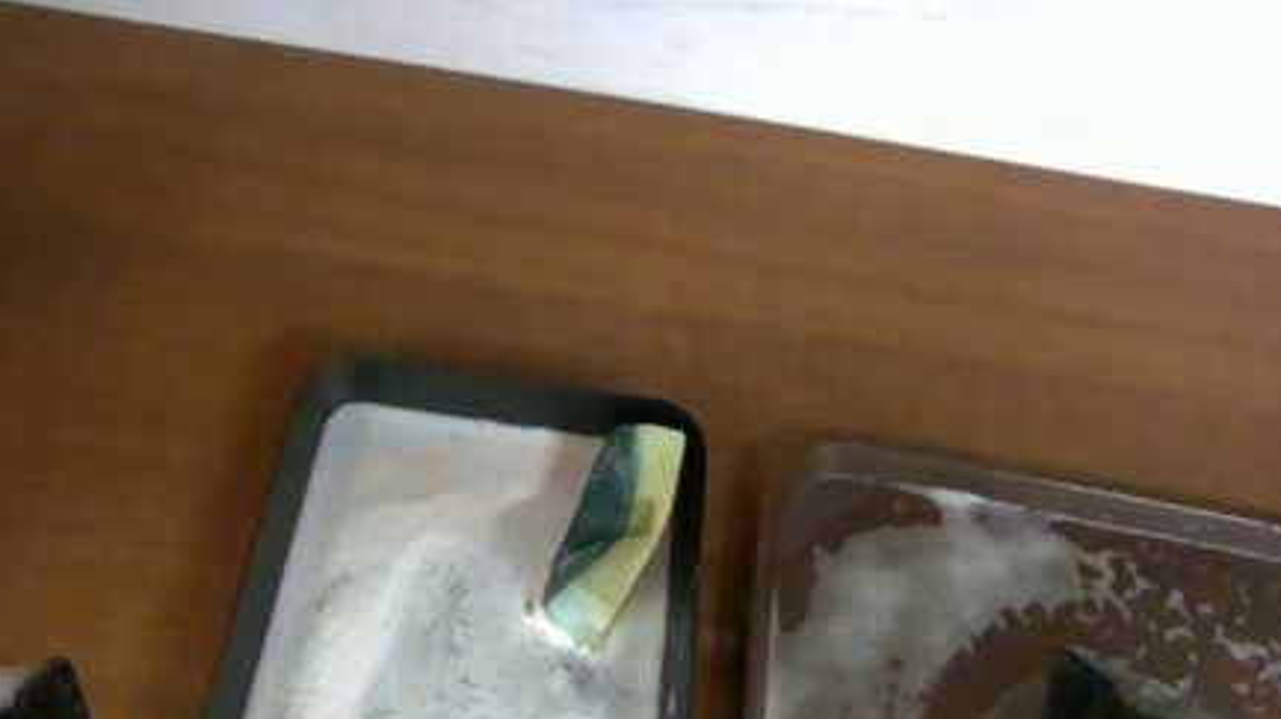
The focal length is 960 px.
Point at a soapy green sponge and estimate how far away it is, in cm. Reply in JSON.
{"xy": [622, 510], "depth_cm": 41.0}
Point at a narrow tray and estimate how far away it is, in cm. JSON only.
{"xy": [394, 383], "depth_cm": 46.3}
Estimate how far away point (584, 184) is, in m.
0.554
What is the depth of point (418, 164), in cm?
55.1
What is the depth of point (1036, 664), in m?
0.436
